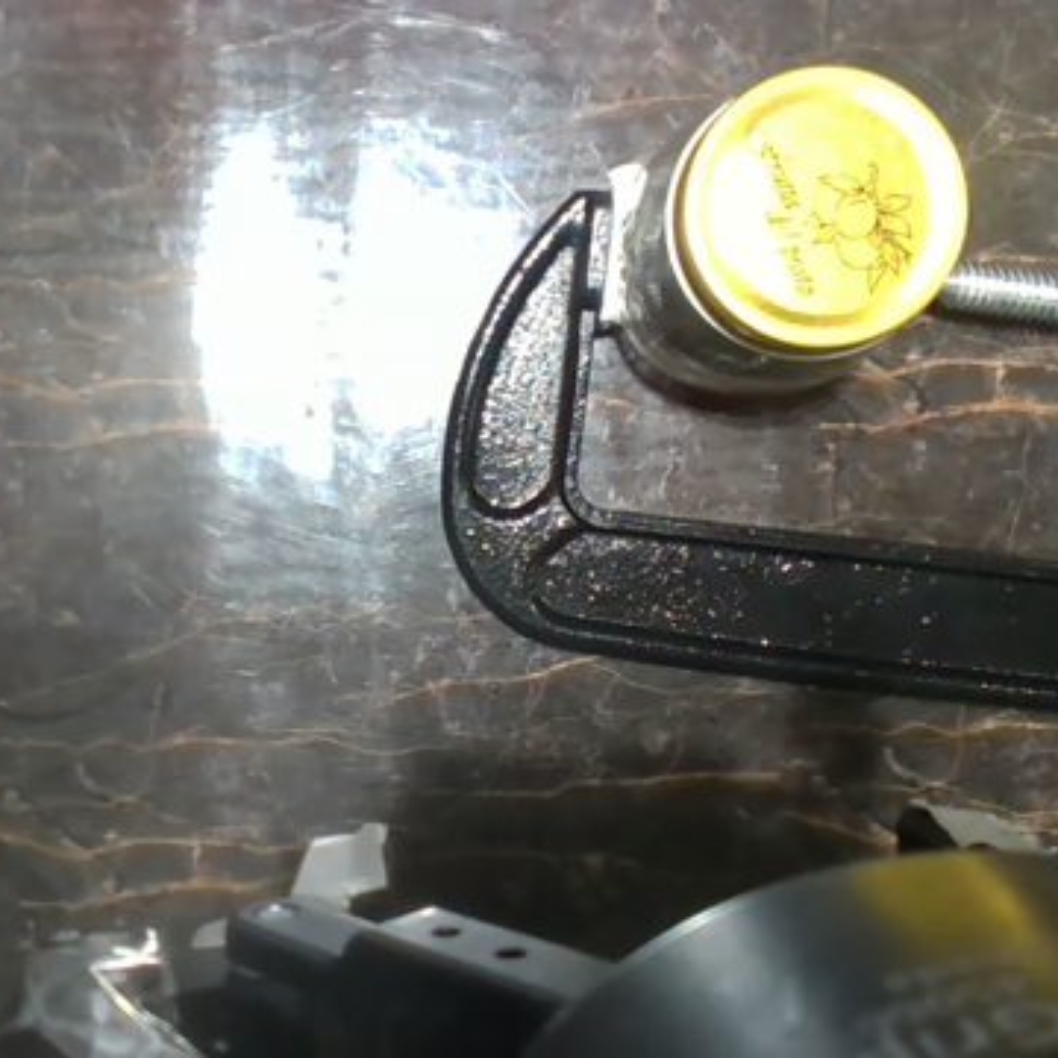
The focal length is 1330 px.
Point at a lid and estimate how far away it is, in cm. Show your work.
Position in the image: (818, 189)
Endpoints: (690, 275), (952, 144)
Span in pixels = √((952 − 690)² + (275 − 144)²) = 293 px
Physical span ≈ 7.2 cm
Depth = focal length × physical span / span in pixels = 1330 × 7.2 / 293 = 32.7 cm
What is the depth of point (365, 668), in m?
0.425
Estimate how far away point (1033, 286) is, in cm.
40.2
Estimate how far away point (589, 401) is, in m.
0.424
